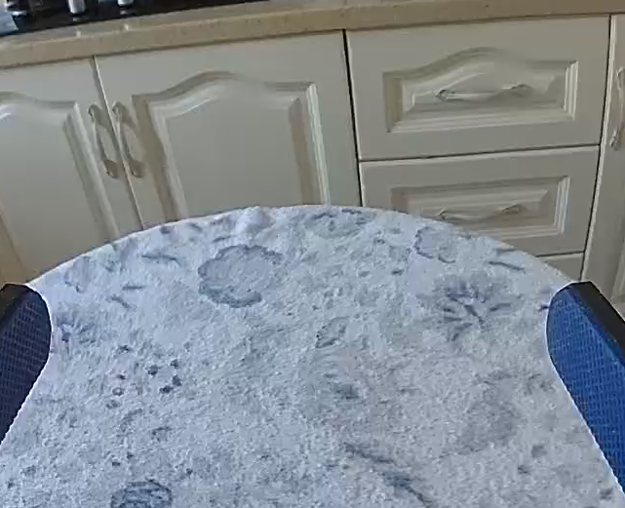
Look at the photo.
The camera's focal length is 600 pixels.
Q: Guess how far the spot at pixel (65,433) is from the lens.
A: 37.5 centimeters
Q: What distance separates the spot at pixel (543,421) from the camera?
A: 34.3 centimeters
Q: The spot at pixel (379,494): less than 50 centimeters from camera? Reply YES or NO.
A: YES
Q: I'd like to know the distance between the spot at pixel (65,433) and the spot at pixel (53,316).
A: 13.1 centimeters
